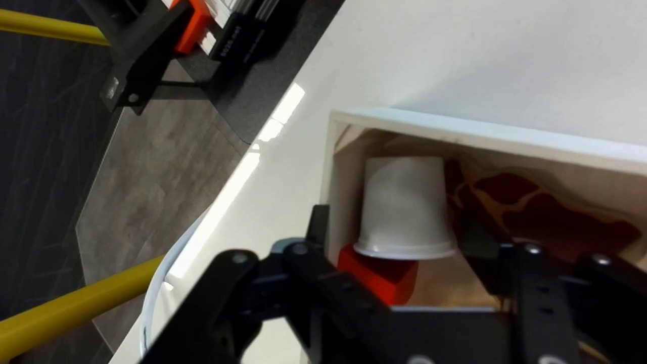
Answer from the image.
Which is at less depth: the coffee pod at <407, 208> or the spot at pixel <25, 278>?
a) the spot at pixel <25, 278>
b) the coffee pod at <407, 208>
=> b
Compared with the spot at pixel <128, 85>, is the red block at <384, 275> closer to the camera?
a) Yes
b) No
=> a
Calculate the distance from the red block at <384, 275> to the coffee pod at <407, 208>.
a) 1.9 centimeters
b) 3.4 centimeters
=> b
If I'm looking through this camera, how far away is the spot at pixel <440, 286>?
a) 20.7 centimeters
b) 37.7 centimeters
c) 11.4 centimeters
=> a
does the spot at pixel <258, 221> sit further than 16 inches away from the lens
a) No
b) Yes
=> a
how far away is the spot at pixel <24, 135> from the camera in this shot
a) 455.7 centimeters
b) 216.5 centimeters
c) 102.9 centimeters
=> b
